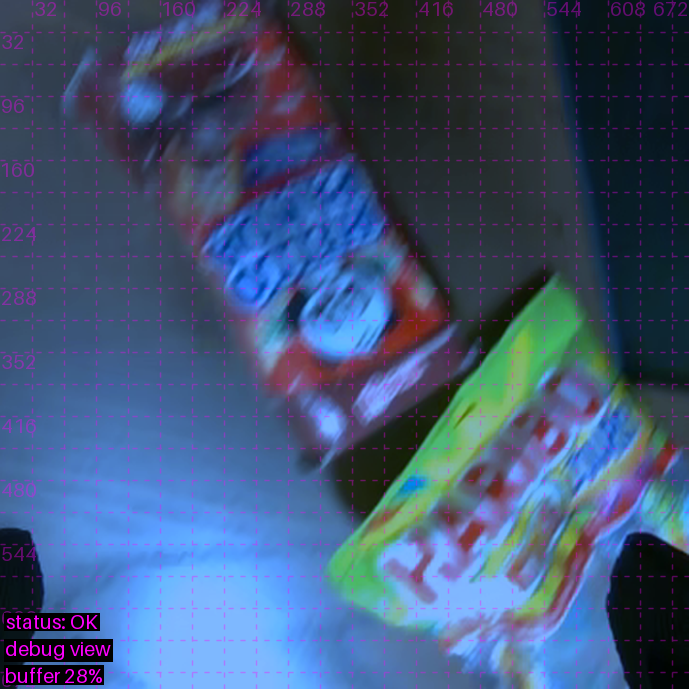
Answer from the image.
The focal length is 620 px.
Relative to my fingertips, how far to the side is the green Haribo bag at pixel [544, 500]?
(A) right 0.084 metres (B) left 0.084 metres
(A)
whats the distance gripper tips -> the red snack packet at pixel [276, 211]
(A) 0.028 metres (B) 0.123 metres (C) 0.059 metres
(B)
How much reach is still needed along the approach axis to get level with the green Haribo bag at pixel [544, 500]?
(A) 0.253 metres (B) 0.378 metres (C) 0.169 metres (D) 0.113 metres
(D)
